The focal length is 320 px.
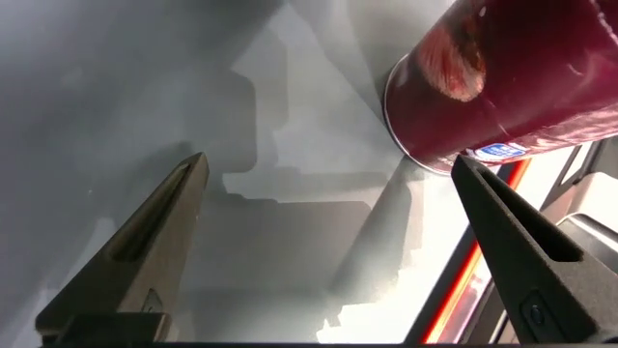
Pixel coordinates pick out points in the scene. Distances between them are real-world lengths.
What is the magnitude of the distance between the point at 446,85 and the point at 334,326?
0.345 ft

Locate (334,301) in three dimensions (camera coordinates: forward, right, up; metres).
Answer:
(0.138, 0.012, -0.052)

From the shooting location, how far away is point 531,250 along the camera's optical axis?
82 mm

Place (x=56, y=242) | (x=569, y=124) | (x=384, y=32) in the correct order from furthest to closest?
(x=384, y=32)
(x=56, y=242)
(x=569, y=124)

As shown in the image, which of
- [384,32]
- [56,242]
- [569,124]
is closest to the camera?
[569,124]

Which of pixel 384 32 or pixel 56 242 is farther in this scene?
pixel 384 32

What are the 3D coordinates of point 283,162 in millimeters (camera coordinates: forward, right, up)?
(144, -10, 8)

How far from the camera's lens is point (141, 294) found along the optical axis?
75mm

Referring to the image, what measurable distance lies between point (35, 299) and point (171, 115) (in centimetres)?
8.9

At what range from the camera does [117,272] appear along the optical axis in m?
0.074

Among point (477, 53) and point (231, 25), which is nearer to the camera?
point (477, 53)

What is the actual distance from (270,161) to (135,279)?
3.18 inches

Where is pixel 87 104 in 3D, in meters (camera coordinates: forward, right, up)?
(0.138, -0.095, 0.033)

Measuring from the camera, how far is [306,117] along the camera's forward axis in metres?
0.149

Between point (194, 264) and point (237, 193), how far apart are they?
3.4 cm

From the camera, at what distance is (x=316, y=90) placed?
15.1 centimetres

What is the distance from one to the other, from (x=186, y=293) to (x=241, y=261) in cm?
2.5

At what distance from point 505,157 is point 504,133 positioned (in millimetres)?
19

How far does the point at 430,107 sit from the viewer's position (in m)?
0.119

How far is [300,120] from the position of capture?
0.148 meters

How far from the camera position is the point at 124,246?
0.082 m

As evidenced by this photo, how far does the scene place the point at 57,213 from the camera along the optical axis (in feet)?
0.428
